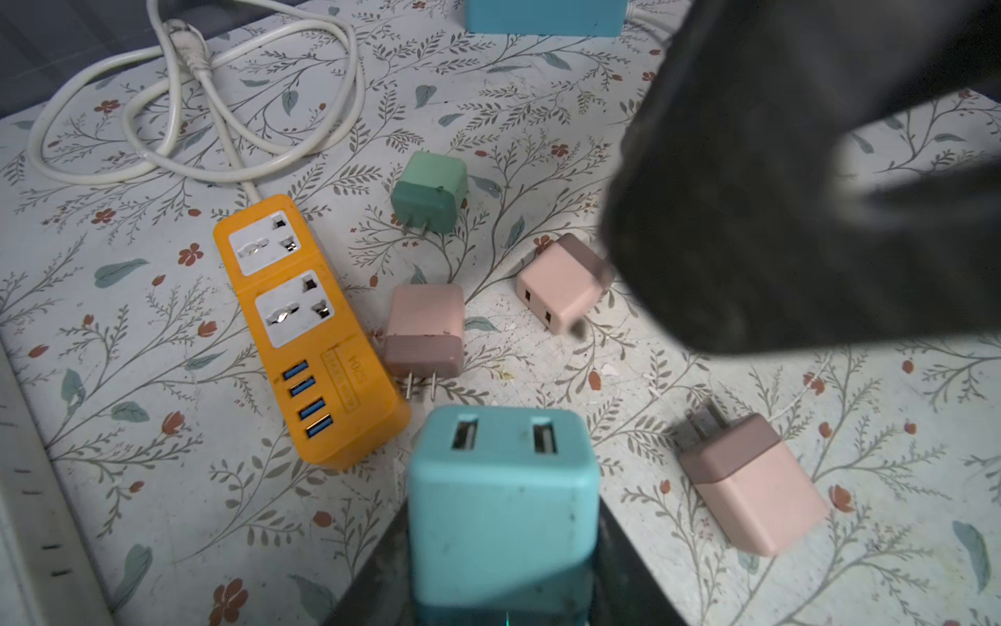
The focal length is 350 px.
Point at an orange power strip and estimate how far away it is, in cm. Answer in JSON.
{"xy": [303, 324], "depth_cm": 18.7}
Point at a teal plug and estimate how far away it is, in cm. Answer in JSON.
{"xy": [502, 498], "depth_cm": 6.9}
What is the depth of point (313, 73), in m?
0.33
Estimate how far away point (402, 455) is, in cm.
18.8
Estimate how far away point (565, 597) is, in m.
0.07
